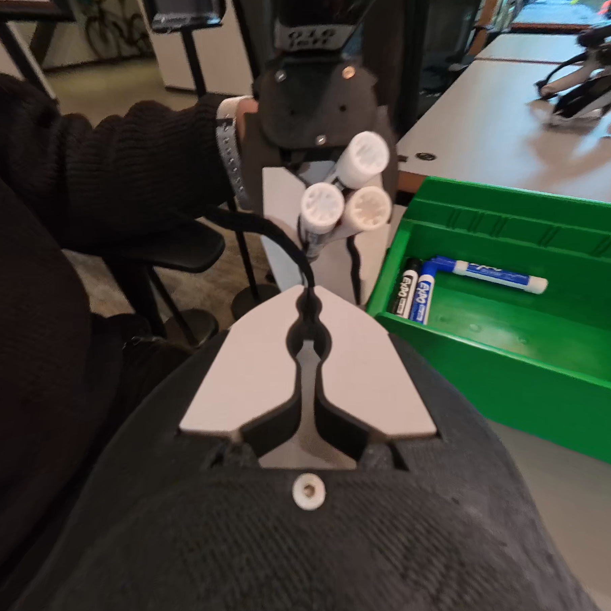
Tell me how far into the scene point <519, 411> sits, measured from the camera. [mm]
190 millimetres

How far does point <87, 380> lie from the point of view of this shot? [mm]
272 millimetres

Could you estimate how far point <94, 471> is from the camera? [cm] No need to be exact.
6 centimetres

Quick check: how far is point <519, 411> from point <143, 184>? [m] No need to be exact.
0.38 metres

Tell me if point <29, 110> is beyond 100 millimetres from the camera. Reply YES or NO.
YES

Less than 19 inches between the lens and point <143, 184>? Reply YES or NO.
YES

